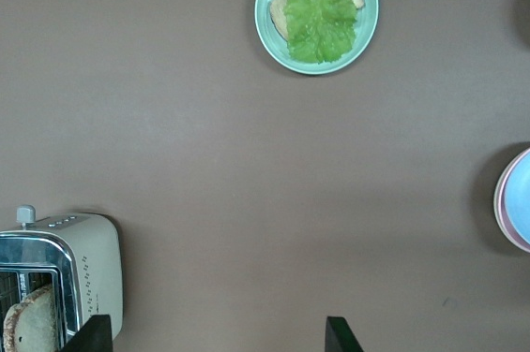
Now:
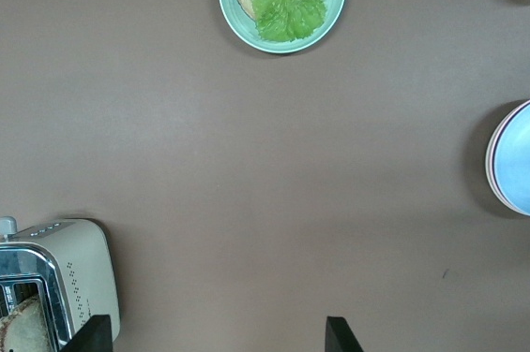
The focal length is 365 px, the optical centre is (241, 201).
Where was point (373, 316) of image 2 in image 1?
[372, 337]
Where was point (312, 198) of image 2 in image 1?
[324, 215]
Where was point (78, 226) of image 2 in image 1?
[92, 221]
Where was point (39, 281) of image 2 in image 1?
[54, 271]
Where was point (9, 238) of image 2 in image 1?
[27, 226]
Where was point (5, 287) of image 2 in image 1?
[19, 275]
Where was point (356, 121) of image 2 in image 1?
[374, 146]
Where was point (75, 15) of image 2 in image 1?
[113, 17]
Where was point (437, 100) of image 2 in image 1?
[453, 134]
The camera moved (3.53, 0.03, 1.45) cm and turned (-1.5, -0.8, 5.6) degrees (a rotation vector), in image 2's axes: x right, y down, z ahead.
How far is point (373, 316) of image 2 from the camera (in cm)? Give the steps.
Match in image 1: (372, 337)
Lens distortion: small
Corrected for the turn = (372, 337) rotated by (1.5, 0.8, -5.6) degrees = (389, 313)
Parallax in x = 389 - 373 = 16 px
Pixels from centre = 389 - 241 = 148 px
Depth = (focal length * move right - pixels from centre * move ahead) / parallax = (365 * 3.53 - 148 * 1.45) / 16 = (1288.45 - 214.6) / 16 = 1073.85 / 16 = 67.1 cm
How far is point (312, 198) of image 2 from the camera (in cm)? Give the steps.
Match in image 1: (324, 215)
Lens distortion: small
Corrected for the turn = (324, 215) rotated by (1.5, 0.8, -5.6) degrees = (330, 197)
Parallax in x = 330 - 312 = 18 px
Pixels from centre = 330 - 241 = 89 px
Depth = (focal length * move right - pixels from centre * move ahead) / parallax = (365 * 3.53 - 89 * 1.45) / 18 = (1288.45 - 129.05) / 18 = 1159.4 / 18 = 64.4 cm
